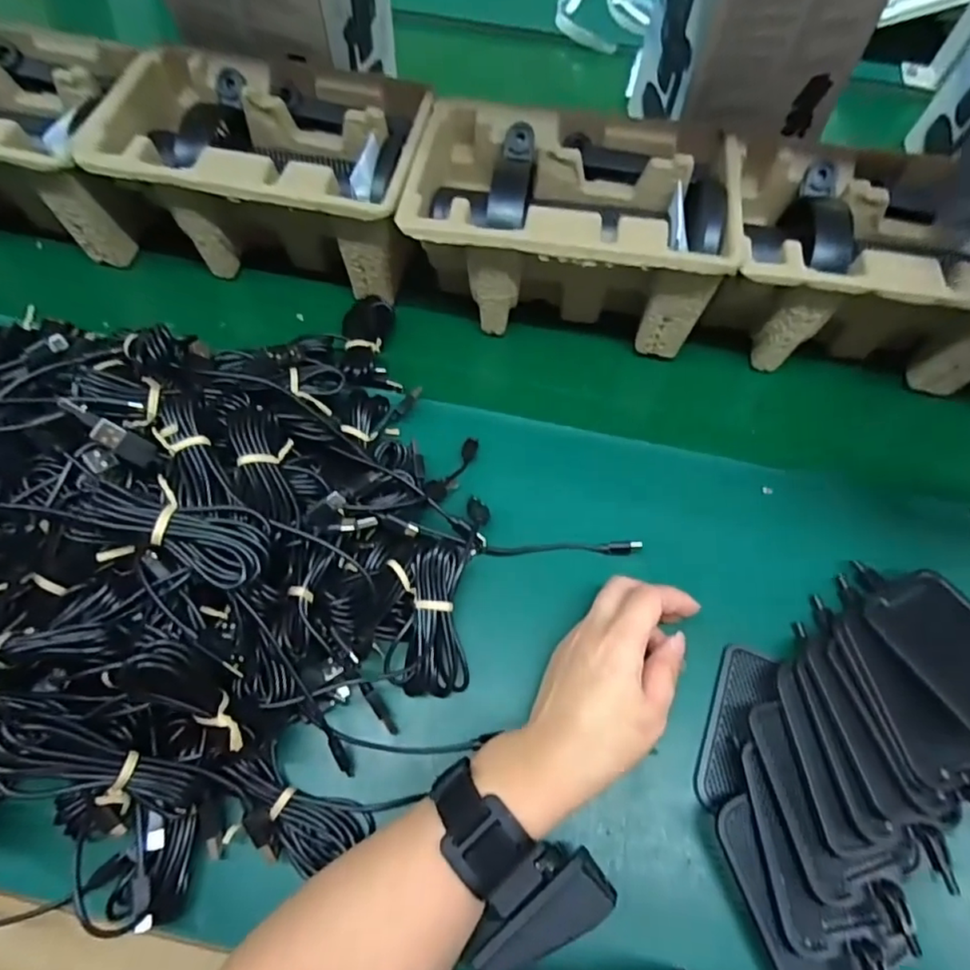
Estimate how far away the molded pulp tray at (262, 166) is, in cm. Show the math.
Endpoints: (73, 138), (404, 186)
Physical size: about 27.1 cm
Apparent size = sqrt((404 - 73)^2 + (186 - 138)^2) = 334 px
Focal length: about 590 px
Distance = focal length * physical size / apparent size = 590 * 27.1 / 334 = 47.9 cm
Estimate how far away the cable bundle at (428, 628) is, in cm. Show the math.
Endpoints: (438, 541), (432, 696)
Physical size: about 9.3 cm
Apparent size = sqrt((438 - 432)^2 + (696 - 541)^2) = 155 px
Distance = focal length * physical size / apparent size = 590 * 9.3 / 155 = 35.4 cm
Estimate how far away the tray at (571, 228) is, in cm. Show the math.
Endpoints: (395, 209), (742, 256)
Physical size: about 27.1 cm
Apparent size = sqrt((742 - 395)^2 + (256 - 209)^2) = 350 px
Distance = focal length * physical size / apparent size = 590 * 27.1 / 350 = 45.7 cm
